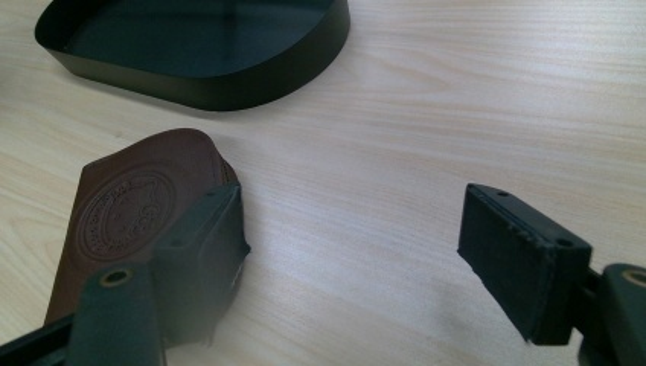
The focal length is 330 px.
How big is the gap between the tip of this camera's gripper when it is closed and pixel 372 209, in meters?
0.051

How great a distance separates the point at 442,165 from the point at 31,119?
12.50 inches

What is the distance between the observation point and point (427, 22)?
0.223 meters

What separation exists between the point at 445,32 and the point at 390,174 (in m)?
0.113

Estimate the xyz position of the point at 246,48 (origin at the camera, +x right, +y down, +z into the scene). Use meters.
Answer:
(-0.057, -0.103, 0.250)

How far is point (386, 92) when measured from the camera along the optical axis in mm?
198

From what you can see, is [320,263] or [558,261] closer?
[558,261]

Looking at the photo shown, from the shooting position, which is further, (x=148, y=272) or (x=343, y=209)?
(x=343, y=209)

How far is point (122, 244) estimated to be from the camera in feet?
0.481

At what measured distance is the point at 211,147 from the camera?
169 mm

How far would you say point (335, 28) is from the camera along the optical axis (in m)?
0.214

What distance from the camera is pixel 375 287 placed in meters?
0.141

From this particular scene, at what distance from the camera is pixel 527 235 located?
0.234 ft

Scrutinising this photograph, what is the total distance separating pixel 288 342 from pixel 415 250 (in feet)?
0.218

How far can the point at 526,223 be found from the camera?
2.91 inches

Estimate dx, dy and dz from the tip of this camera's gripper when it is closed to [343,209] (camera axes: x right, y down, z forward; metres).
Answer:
(0.002, 0.004, 0.051)

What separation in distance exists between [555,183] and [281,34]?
20.3 centimetres

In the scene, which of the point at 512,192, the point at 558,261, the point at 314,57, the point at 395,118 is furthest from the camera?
the point at 314,57

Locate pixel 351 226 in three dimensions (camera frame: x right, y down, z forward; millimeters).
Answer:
(14, 20, 158)

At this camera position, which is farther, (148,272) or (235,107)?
(235,107)

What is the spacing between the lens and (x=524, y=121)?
0.550 feet

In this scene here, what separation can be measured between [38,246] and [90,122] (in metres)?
0.100

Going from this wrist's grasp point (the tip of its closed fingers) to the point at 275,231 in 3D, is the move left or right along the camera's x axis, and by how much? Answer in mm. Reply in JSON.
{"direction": "left", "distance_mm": 32}

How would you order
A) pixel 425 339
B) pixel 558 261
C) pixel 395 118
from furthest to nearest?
pixel 395 118 > pixel 425 339 > pixel 558 261

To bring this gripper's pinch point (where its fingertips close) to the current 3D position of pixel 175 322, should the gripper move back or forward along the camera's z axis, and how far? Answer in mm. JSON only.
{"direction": "back", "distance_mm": 40}

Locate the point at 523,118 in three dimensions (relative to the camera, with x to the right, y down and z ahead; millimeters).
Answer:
(103, -34, 168)

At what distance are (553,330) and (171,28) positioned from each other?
33.5cm
